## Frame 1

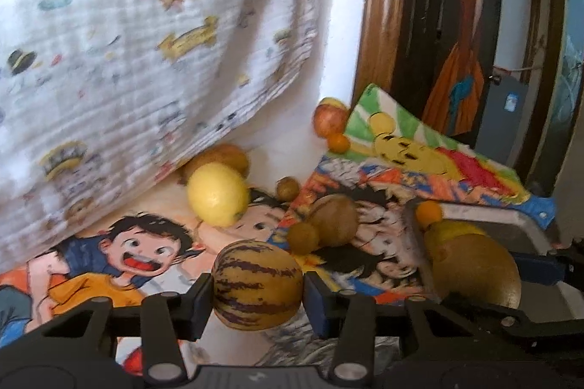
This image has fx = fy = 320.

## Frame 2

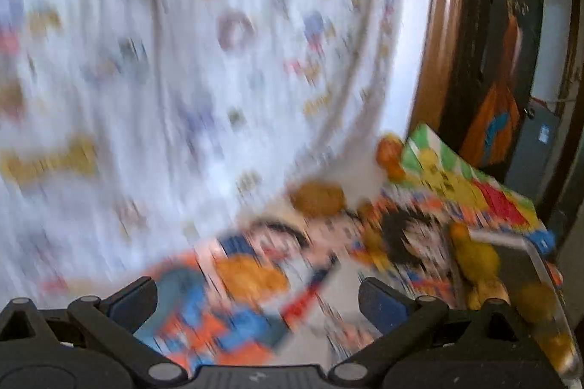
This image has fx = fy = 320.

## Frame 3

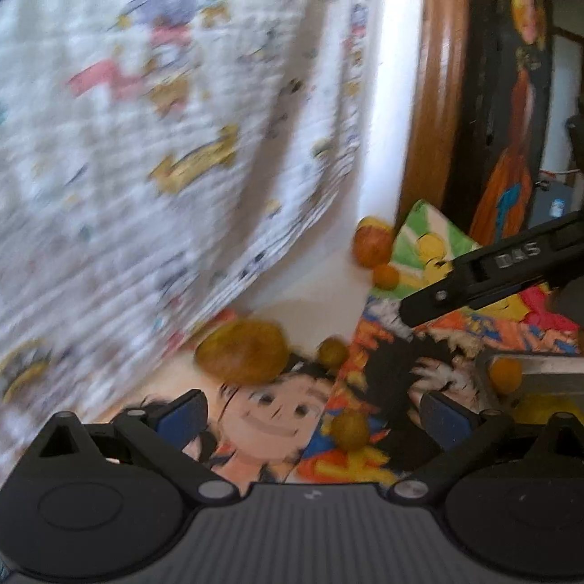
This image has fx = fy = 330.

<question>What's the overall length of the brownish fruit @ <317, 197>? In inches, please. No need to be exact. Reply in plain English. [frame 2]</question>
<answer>Approximately 3 inches.</answer>
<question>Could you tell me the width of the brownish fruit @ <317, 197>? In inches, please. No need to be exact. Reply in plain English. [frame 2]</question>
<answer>Approximately 2 inches.</answer>
